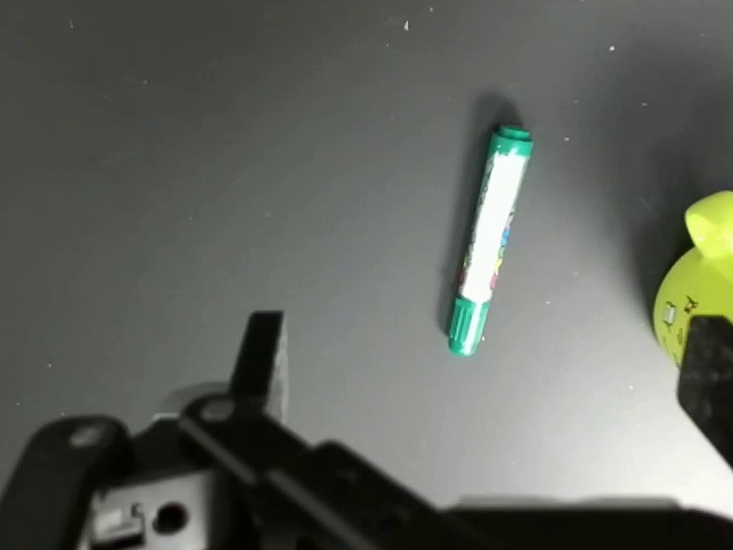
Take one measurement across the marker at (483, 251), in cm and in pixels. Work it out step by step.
True size ~ 11.8 cm
Edges: (458, 355), (515, 126)
Apparent size = sqrt((515 - 458)**2 + (355 - 126)**2) = 236 px
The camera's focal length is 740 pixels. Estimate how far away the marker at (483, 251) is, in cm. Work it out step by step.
Depth = focal length * true size / apparent size = 740 * 11.8 / 236 = 37.0 cm
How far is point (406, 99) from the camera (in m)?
0.353
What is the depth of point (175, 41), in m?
0.355
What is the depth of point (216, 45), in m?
0.353
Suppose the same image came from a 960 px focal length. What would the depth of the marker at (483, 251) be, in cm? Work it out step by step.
Depth = focal length * true size / apparent size = 960 * 11.8 / 236 = 48.0 cm
